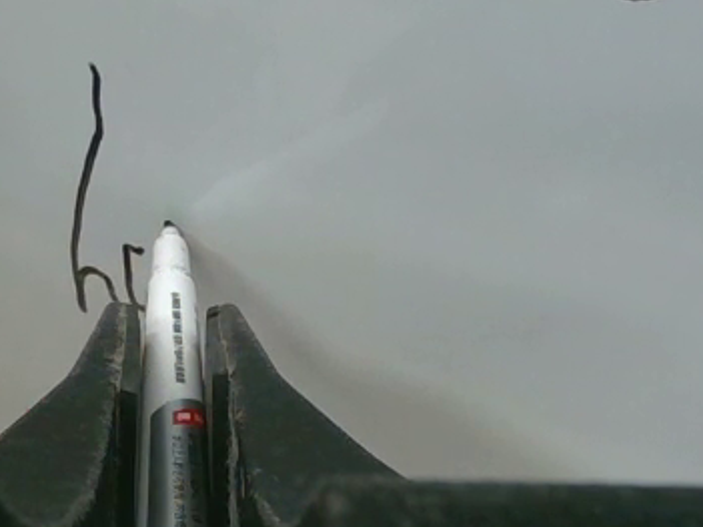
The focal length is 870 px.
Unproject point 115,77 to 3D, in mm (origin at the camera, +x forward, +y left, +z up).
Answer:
(185, 52, 41)

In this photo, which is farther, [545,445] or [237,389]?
[545,445]

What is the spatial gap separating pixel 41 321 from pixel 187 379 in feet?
0.46

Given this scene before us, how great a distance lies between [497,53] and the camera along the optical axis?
0.502ft

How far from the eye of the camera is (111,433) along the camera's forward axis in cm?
9.3

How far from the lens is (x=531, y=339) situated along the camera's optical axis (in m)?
0.18

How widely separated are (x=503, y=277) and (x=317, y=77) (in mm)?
53

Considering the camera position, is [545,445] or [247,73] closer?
[247,73]

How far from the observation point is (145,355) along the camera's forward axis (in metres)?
0.12

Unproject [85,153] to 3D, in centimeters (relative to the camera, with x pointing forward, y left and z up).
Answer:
(20.0, 6.4, 2.6)

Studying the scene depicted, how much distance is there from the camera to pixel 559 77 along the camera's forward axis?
0.15 m

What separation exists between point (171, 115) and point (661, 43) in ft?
0.31

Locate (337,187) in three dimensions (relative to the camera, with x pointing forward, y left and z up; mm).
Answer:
(179, 4, 16)

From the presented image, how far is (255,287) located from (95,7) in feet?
0.24

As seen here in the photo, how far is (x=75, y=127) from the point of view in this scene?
197 millimetres

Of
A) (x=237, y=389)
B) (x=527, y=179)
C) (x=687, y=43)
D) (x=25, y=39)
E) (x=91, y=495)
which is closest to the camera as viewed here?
(x=91, y=495)

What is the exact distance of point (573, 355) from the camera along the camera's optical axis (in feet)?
0.59

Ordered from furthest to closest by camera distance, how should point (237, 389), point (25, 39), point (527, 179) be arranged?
point (25, 39) > point (527, 179) > point (237, 389)

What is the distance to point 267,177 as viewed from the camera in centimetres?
18.4

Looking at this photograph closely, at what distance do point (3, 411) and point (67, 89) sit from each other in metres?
0.13

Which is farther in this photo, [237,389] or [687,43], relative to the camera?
[687,43]

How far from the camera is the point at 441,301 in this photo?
7.27 inches

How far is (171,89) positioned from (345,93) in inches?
1.56
